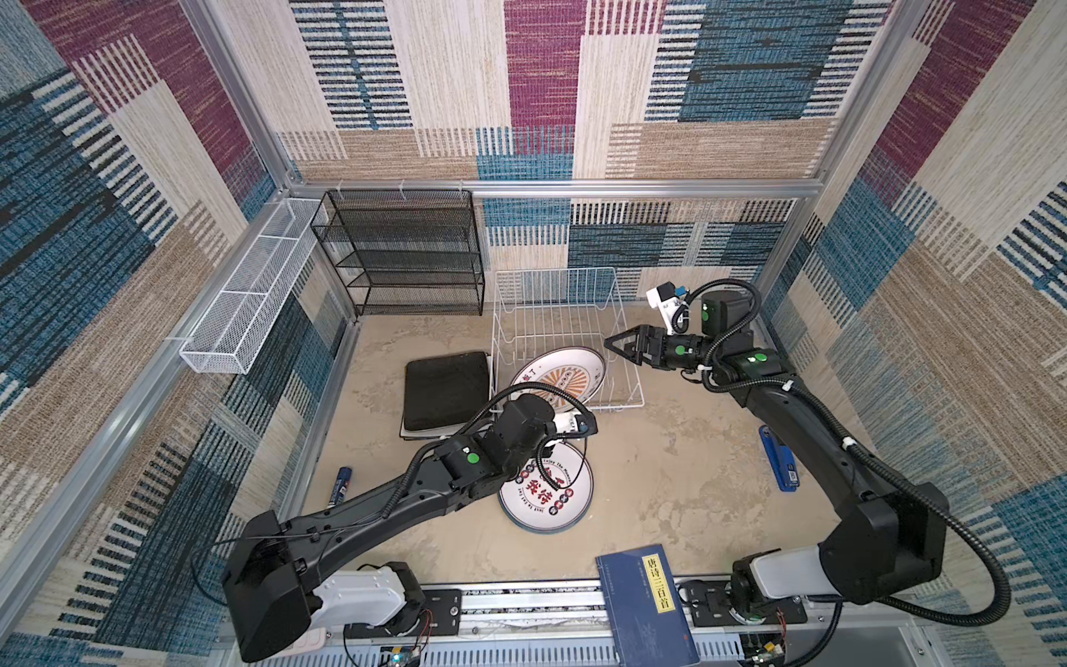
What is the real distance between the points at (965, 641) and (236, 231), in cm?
145.1
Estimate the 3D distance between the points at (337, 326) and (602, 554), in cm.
92.1
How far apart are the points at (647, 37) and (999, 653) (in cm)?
112.6
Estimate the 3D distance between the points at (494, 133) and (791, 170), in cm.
67.2
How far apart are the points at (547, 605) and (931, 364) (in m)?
0.784
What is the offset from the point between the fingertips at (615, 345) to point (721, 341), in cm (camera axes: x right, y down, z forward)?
12.2, -0.6, -16.6
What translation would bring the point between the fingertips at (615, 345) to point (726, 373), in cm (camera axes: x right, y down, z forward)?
11.9, 4.0, -18.7
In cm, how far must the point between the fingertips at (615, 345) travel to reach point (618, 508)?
34.6
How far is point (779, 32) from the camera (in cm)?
74.8
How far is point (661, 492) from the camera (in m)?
0.883
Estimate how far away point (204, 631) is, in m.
0.713
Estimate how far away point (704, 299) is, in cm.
63.3
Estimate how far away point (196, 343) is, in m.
0.661
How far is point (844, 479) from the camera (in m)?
0.452
